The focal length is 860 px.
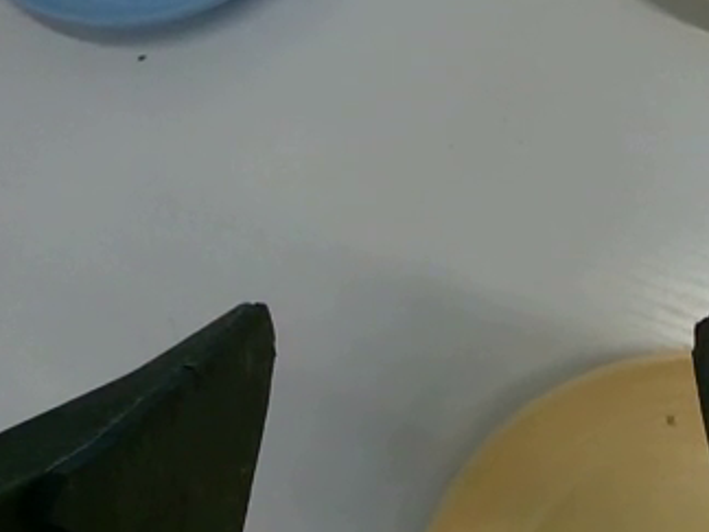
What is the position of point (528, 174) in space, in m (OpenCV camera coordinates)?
(0.065, -0.034, 0.315)

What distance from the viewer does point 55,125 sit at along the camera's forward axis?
1.256 feet

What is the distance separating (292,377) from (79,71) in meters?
0.163

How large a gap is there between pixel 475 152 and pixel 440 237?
35 millimetres

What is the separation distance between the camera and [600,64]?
31.0 cm

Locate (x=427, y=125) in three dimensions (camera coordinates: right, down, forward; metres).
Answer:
(0.028, -0.054, 0.330)

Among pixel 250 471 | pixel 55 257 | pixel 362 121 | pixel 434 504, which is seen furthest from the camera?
pixel 55 257

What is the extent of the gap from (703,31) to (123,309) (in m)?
0.250

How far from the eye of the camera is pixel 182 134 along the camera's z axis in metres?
0.363

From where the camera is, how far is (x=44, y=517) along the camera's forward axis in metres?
0.081

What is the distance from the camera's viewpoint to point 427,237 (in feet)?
1.064

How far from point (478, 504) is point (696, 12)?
0.194 m

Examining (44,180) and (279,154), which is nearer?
(279,154)

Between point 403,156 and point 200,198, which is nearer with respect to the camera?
point 403,156

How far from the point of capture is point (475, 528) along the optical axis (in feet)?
0.961

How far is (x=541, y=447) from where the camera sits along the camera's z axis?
0.290 metres

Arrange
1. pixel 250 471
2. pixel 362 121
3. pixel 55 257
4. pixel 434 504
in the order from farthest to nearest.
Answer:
pixel 55 257 > pixel 362 121 > pixel 434 504 > pixel 250 471

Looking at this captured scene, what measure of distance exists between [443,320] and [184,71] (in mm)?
152

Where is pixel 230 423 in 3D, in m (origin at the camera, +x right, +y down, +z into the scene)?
(-0.017, 0.023, 0.132)

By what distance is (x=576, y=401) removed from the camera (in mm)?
283

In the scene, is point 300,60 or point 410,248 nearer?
point 410,248

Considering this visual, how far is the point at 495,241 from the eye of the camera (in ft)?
1.036

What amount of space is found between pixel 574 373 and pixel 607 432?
2.4 centimetres
